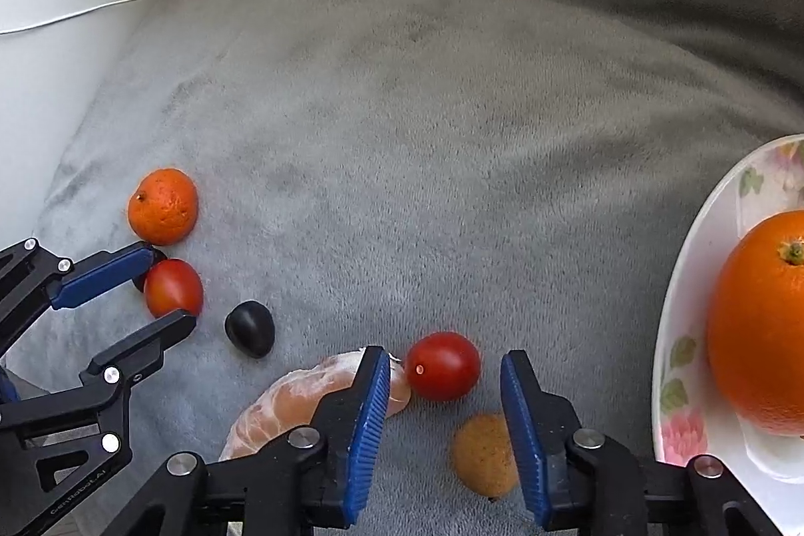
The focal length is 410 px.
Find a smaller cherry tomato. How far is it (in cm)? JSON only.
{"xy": [443, 363], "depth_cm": 12.8}
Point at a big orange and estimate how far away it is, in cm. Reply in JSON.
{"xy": [779, 345], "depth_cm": 7.2}
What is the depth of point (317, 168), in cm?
17.6
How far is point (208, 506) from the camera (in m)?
0.060
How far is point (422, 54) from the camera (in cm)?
17.9
